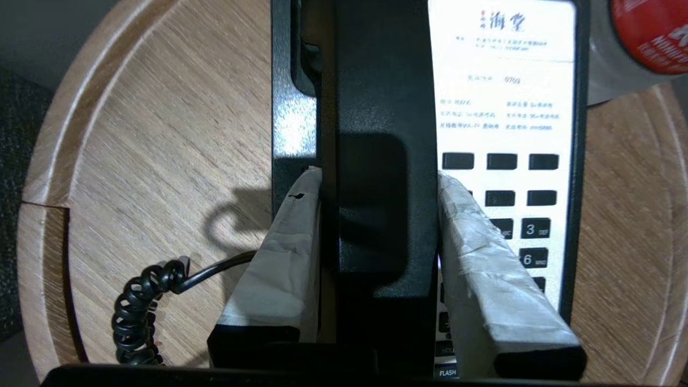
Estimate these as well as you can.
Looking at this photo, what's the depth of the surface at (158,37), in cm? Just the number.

19.6

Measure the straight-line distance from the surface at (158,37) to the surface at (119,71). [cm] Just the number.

2.9

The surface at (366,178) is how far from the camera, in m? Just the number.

0.091

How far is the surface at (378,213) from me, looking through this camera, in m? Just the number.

0.092

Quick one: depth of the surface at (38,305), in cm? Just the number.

17.8

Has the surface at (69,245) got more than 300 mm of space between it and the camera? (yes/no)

no

